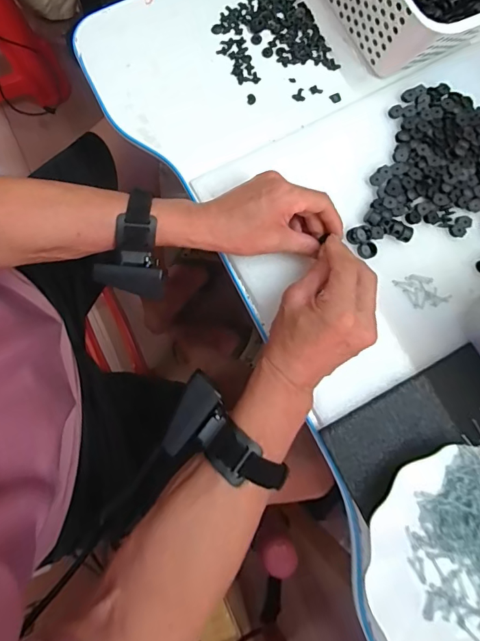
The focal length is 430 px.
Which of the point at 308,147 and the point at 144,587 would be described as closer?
the point at 144,587

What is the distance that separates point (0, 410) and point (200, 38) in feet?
1.40

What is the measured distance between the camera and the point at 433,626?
1.511 feet

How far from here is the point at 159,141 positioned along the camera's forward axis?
1.404 ft

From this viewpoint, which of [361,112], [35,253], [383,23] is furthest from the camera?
[361,112]

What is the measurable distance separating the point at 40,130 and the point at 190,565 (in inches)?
41.23

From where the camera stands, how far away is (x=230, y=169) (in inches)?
17.28

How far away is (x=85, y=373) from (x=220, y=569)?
30.2 cm

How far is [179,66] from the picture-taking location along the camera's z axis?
1.409 ft

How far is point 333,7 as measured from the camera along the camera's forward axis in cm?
44.7

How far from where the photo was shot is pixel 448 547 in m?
0.46

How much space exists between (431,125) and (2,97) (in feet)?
3.20

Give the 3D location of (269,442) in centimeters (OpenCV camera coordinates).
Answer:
(1.8, 8.5, 40.2)

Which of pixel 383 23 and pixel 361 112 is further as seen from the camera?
pixel 361 112

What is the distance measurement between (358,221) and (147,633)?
1.217 ft

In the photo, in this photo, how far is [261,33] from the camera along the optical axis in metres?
0.44

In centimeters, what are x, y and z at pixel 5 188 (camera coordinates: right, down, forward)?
(-20.1, -11.5, 32.6)

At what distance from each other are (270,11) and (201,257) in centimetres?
64.8

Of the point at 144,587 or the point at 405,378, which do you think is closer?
the point at 144,587

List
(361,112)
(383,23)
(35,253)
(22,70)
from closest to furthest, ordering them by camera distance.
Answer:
(35,253) → (383,23) → (361,112) → (22,70)

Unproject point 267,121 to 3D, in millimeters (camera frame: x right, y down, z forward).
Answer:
(30, -226, 444)

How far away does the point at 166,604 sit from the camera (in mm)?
363

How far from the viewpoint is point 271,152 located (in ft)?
1.45
